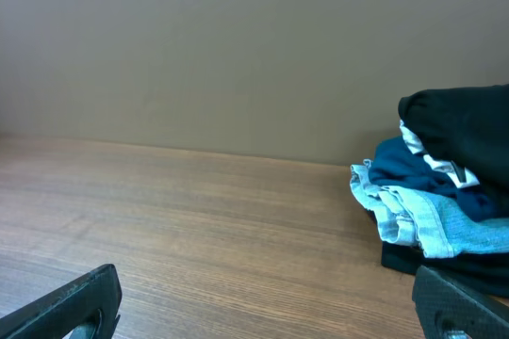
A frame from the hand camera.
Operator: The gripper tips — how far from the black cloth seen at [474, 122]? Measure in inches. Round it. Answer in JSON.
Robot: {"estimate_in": 14}
